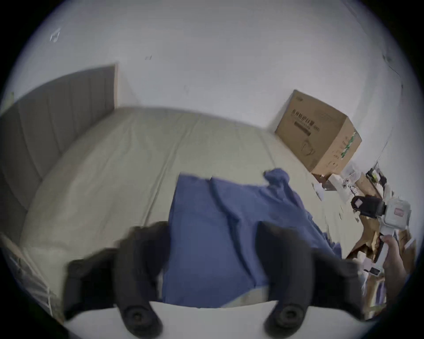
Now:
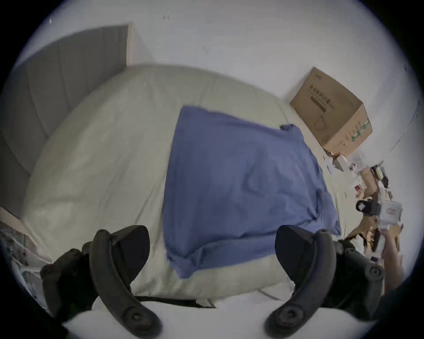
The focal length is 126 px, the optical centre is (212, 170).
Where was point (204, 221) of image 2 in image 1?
[171, 277]
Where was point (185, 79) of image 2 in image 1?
[166, 126]
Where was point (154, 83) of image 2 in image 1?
[135, 132]
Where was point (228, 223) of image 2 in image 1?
[193, 279]
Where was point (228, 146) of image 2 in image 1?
[198, 202]
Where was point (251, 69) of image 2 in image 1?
[232, 104]
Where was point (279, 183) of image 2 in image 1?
[254, 234]
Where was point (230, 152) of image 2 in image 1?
[200, 208]
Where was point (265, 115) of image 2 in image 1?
[244, 156]
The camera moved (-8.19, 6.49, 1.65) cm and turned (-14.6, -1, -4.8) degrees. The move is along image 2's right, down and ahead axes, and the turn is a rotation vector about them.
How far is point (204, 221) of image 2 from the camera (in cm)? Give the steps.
Same point in image 1: (171, 277)
Lens distortion: too large to triangulate
Depth by eye ≈ 21.9 cm
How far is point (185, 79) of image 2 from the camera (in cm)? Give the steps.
Same point in image 1: (166, 126)
Lens distortion: too large to triangulate
Depth by eye ≈ 56.6 cm
